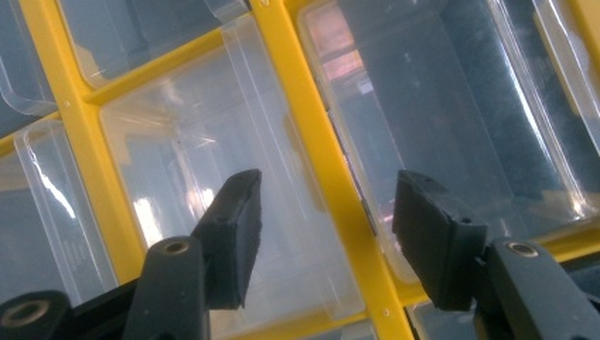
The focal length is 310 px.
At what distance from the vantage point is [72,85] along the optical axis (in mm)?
133

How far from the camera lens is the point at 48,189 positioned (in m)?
0.129

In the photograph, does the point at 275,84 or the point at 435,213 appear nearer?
the point at 435,213

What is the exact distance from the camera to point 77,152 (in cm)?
13.2

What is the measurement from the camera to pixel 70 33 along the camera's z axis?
0.139m

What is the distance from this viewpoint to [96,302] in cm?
6.2

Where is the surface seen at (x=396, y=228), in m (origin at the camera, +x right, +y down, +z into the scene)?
(0.035, 0.021, 0.111)

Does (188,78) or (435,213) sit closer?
(435,213)

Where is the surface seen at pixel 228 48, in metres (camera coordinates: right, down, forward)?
(-0.026, -0.045, 0.114)

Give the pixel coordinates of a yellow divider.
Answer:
[333, 176]

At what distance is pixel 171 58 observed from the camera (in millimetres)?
128

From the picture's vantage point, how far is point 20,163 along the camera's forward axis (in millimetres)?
146

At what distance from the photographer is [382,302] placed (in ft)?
0.359

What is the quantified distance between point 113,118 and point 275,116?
0.258 feet

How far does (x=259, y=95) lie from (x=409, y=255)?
74 mm

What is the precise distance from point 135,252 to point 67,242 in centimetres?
2.8

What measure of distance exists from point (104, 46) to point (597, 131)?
19.2 centimetres

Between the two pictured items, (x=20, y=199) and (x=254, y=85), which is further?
(x=20, y=199)
